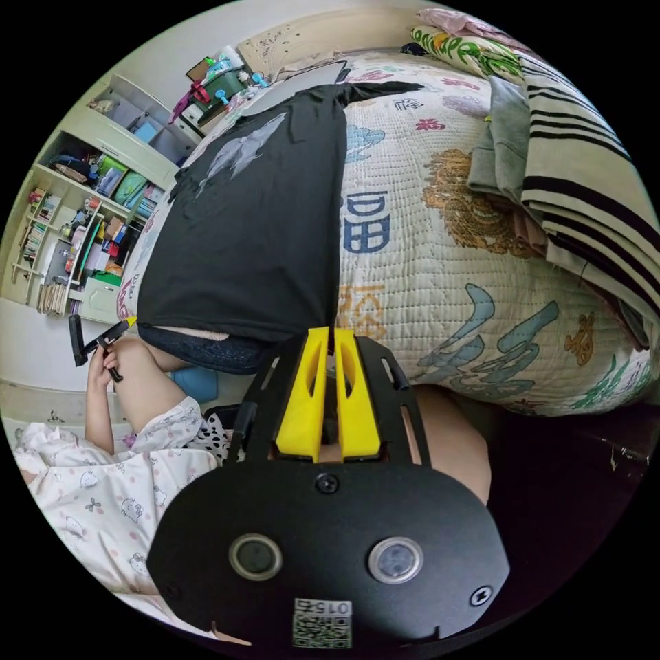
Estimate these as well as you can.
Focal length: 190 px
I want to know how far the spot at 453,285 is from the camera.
~0.159 meters

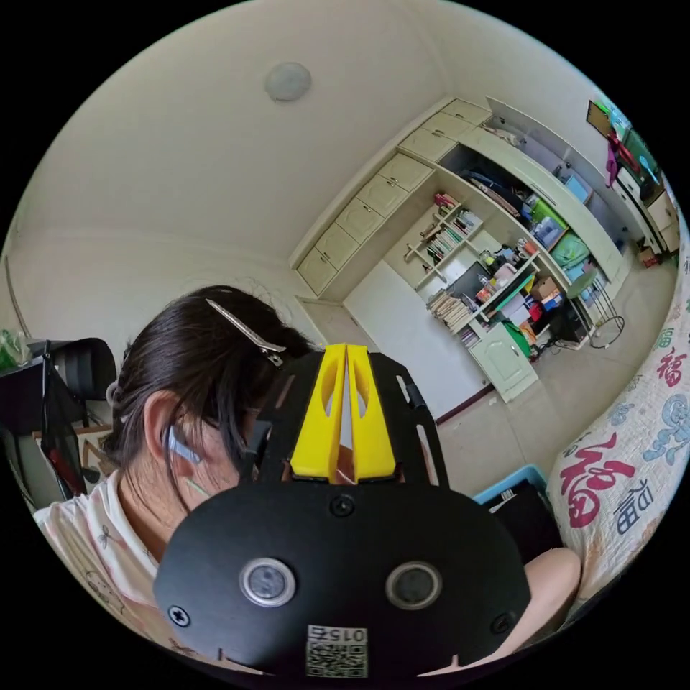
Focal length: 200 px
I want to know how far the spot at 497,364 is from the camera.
~1.901 meters

